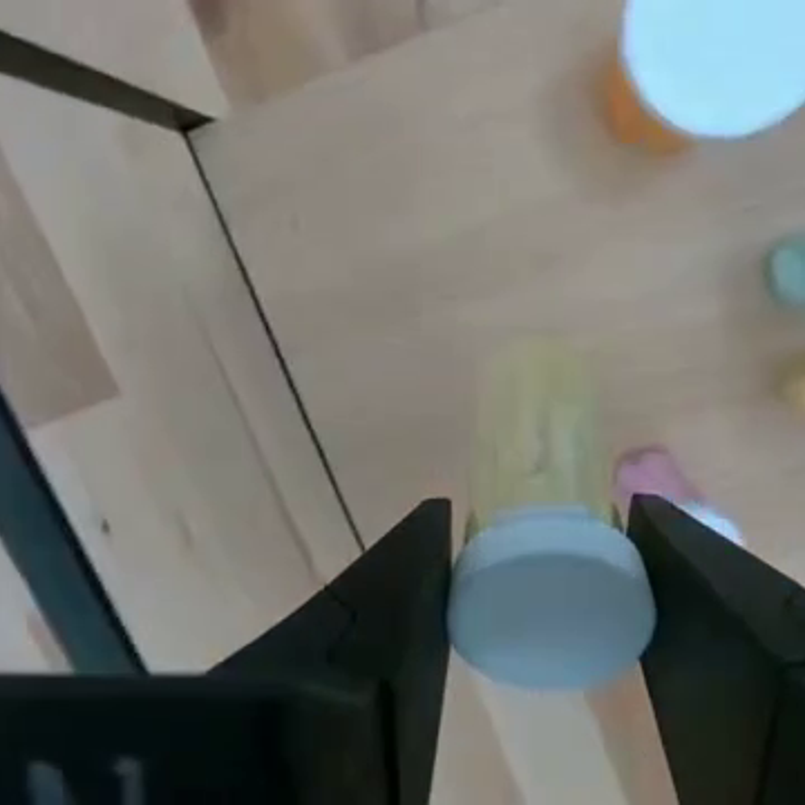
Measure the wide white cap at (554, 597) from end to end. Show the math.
Actual size ≈ 2.4 cm
Opposite edges: (450, 597), (651, 597)
Size in the image = 651 - 450 = 201 px
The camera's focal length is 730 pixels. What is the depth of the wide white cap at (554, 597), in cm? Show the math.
Depth = focal length · actual size / size in the image = 730 · 2.4 / 201 = 8.7 cm
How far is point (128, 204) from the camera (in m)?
0.274
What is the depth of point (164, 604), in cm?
31.7
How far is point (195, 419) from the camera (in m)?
0.295
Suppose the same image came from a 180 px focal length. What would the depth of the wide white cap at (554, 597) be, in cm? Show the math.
Depth = focal length · actual size / size in the image = 180 · 2.4 / 201 = 2.1 cm
